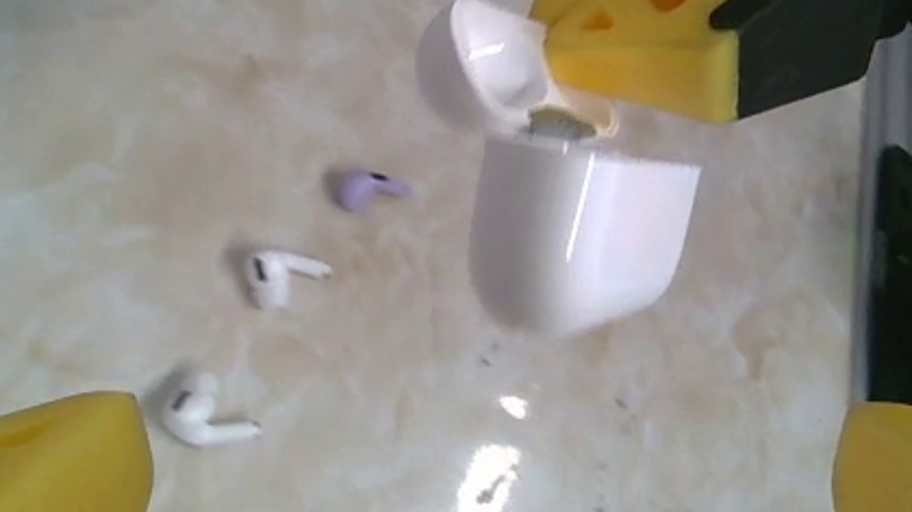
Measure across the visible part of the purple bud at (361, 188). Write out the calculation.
Actual span ≈ 2.6 cm
Endpoints: (335, 197), (397, 178)
Span in pixels = √((397 - 335)² + (197 - 178)²) = 65 px
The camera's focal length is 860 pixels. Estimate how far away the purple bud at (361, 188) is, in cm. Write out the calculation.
Distance = focal length · actual span / span in pixels = 860 · 2.6 / 65 = 34.4 cm
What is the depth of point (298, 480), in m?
0.294
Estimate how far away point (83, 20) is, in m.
0.321
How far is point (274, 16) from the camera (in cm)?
36.8
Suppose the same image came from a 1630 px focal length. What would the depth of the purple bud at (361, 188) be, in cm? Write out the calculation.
Distance = focal length · actual span / span in pixels = 1630 · 2.6 / 65 = 65.2 cm
